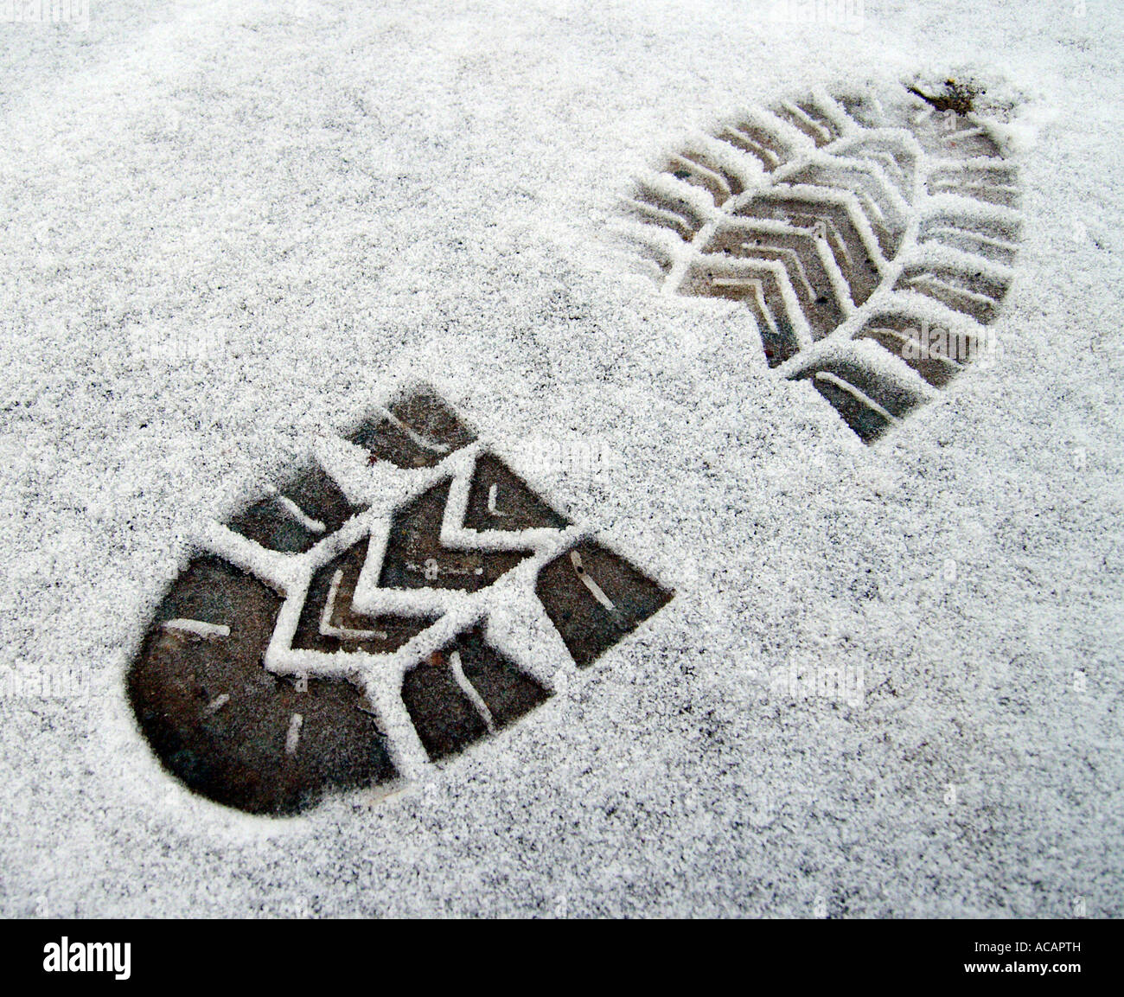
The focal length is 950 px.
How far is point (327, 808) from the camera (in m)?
0.18
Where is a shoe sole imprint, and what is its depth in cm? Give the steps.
Location: (369, 617)
Edge pixels: (144, 734), (566, 523)
Apparent span = √((566 − 144)² + (734 − 523)²) = 472 px
Real span ≈ 10.0 cm
Distance from the camera = focal length × real span ÷ apparent span = 950 × 10.0 ÷ 472 = 20.1 cm
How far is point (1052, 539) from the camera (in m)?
0.21
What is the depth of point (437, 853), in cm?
17.3
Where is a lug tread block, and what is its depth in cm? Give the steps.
Location: (244, 703)
Edge pixels: (156, 613), (329, 790)
Apparent span = √((329 − 156)² + (790 − 613)²) = 248 px
Real span ≈ 5.0 cm
Distance from the camera = focal length × real span ÷ apparent span = 950 × 5.0 ÷ 248 = 19.2 cm
